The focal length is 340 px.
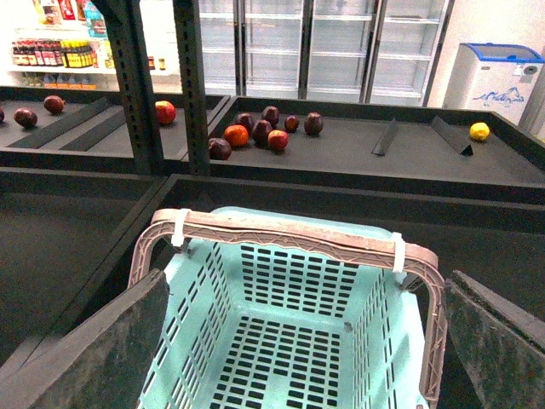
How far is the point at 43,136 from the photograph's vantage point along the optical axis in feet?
4.195

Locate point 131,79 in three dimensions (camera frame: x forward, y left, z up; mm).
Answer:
(775, 323, 297)

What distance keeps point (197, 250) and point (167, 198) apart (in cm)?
40.6

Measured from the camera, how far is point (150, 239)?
339 millimetres

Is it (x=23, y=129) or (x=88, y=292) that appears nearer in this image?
(x=88, y=292)

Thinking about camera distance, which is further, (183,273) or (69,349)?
(183,273)

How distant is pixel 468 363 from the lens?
0.290 ft

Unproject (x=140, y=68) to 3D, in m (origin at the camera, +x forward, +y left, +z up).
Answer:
(0.795, 0.309, 0.331)

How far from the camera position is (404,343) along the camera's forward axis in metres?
0.342

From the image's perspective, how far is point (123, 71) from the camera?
0.767m

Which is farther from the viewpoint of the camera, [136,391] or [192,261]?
[192,261]

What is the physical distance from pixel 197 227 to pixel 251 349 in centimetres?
29.6

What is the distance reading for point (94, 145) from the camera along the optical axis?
4.200 ft

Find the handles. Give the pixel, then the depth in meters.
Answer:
(289,234), 0.300 meters

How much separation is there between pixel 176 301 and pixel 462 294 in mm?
360

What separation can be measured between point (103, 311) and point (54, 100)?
1791 mm

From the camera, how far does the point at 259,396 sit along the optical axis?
18.46 inches

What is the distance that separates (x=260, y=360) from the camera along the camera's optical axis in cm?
51.9
